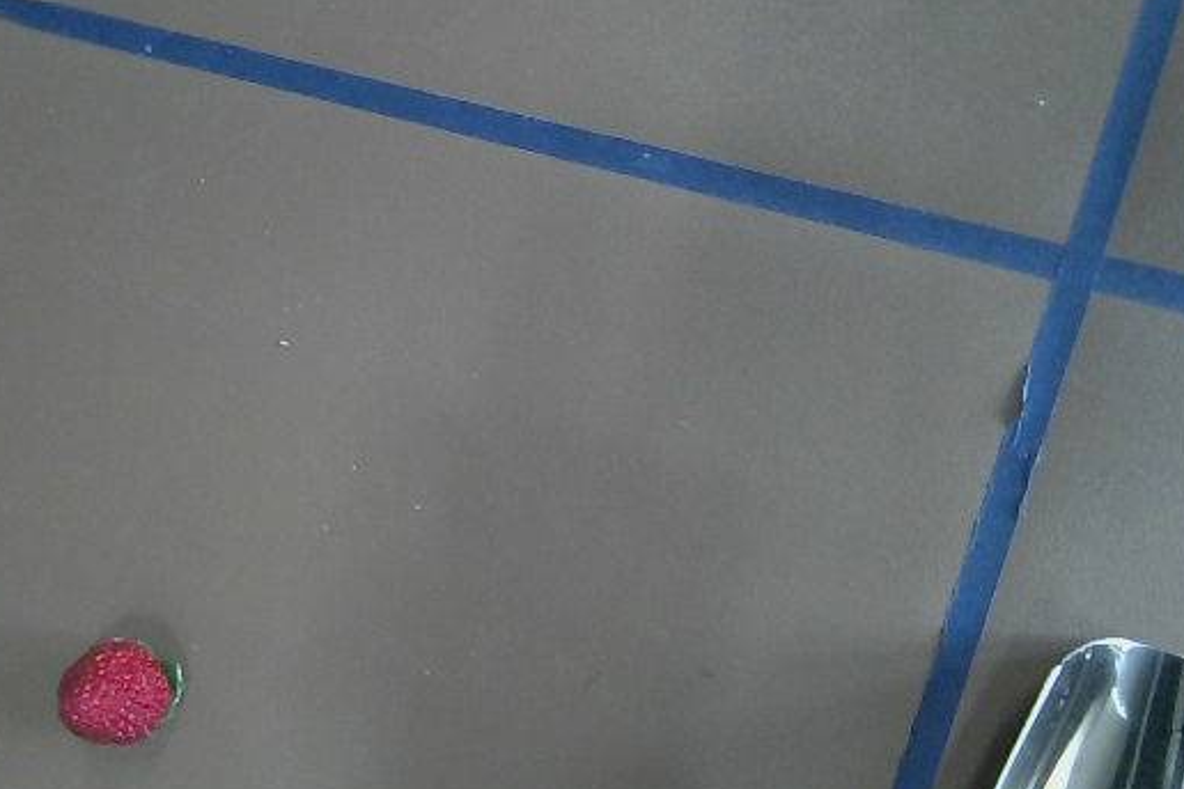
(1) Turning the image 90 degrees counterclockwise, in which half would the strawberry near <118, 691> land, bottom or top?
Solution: bottom
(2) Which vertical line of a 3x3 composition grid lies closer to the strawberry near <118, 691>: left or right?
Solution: left
